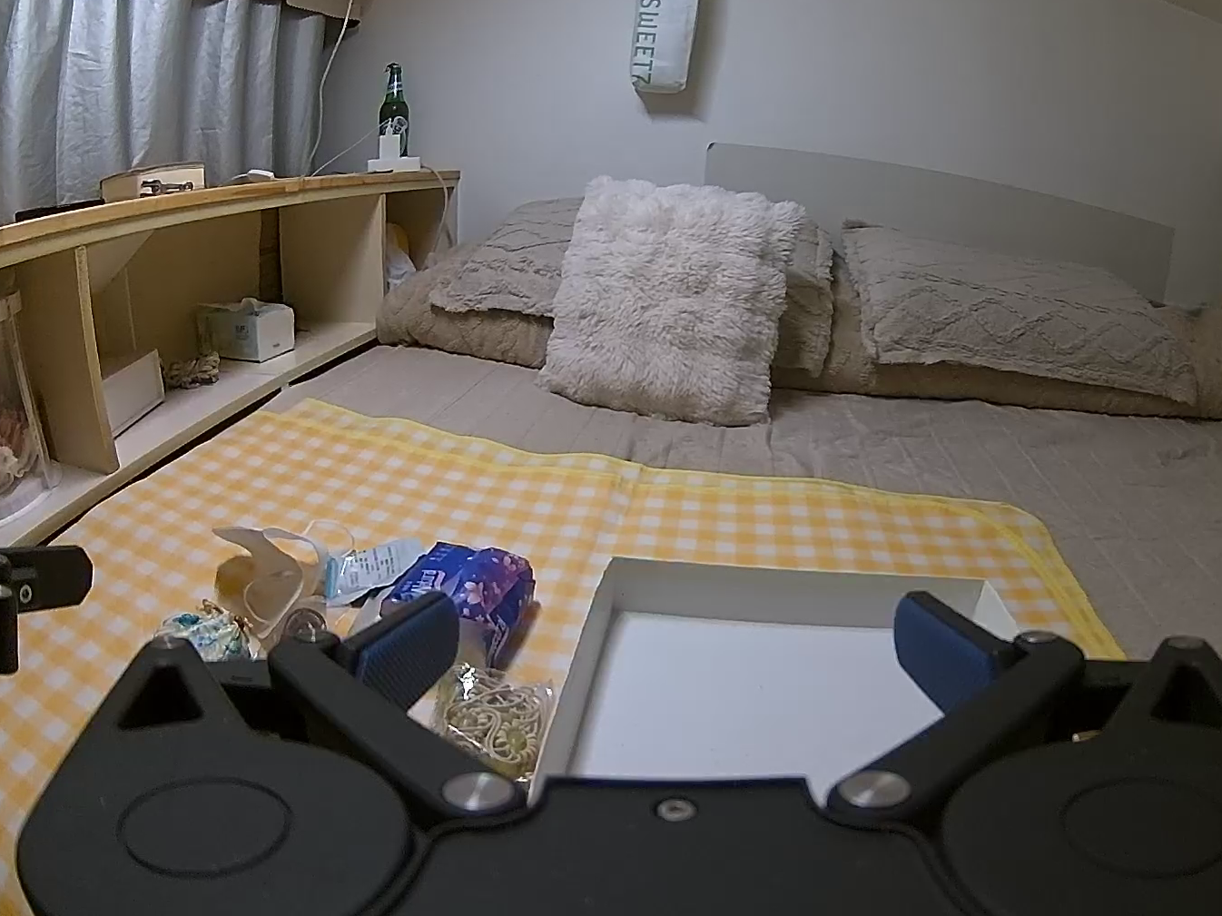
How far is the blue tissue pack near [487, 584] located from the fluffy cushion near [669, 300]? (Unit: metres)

0.593 m

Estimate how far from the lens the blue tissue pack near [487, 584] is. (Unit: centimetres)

Roughly 47.2 cm from the viewpoint.

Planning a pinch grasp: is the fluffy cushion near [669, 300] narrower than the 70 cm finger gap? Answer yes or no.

Yes.

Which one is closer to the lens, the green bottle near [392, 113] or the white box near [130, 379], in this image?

The white box is closer.

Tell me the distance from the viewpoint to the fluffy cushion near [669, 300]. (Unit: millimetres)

Approximately 968 mm.

